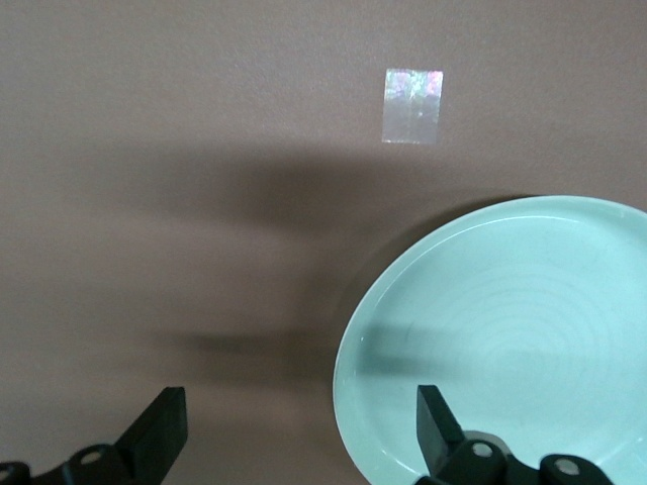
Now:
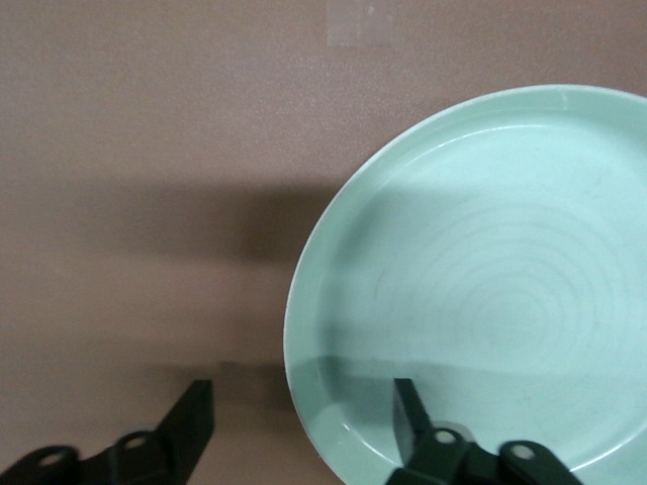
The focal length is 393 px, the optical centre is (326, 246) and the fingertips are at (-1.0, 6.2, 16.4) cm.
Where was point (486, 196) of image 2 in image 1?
[504, 267]
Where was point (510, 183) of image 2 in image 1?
[523, 258]
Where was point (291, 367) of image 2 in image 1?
[337, 375]
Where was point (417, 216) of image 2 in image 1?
[448, 279]
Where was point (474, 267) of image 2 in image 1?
[490, 320]
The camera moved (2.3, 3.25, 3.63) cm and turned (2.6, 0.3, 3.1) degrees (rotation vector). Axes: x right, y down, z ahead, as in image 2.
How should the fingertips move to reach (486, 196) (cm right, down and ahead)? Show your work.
In image 1: (504, 267)
Lens distortion: small
With the camera's turn undone = (504, 267) rotated by (-2.6, -0.3, -3.1) degrees = (503, 275)
Shift in y = 275 - 196 = 79 px
Pixels from centre = 275 - 246 = 29 px
Depth = (focal length * move down - pixels from centre * move ahead) / shift = (393 * 3.25 - 29 * 3.63) / 79 = (1277.25 - 105.27) / 79 = 1171.98 / 79 = 14.8 cm
Right of the camera = (x - centre x) * depth / focal length = (486 - 326) * 14.8 / 393 = 6.0 cm
Down from the camera = (y - centre y) * depth / focal length = (196 - 246) * 14.8 / 393 = -1.9 cm
From the fingertips = (right, down, depth) - fingertips = (6.0, -1.9, 14.8) - (-1.0, 6.2, 16.4) = (7.0, -8.1, -1.6) cm
Between the fingers? no
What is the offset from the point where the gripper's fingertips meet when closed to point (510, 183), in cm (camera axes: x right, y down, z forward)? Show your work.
In image 1: (523, 258)
Lens distortion: small
With the camera's turn undone = (523, 258) rotated by (-2.6, -0.3, -3.1) degrees = (522, 265)
Shift in y = 265 - 183 = 82 px
Pixels from centre = 265 - 246 = 19 px
Depth = (focal length * move down - pixels from centre * move ahead) / shift = (393 * 3.25 - 19 * 3.63) / 82 = (1277.25 - 68.97) / 82 = 1208.28 / 82 = 14.7 cm
Right of the camera = (x - centre x) * depth / focal length = (510 - 326) * 14.7 / 393 = 6.9 cm
Down from the camera = (y - centre y) * depth / focal length = (183 - 246) * 14.7 / 393 = -2.4 cm
From the fingertips = (right, down, depth) - fingertips = (6.9, -2.4, 14.7) - (-1.0, 6.2, 16.4) = (7.9, -8.6, -1.7) cm
Between the fingers? no
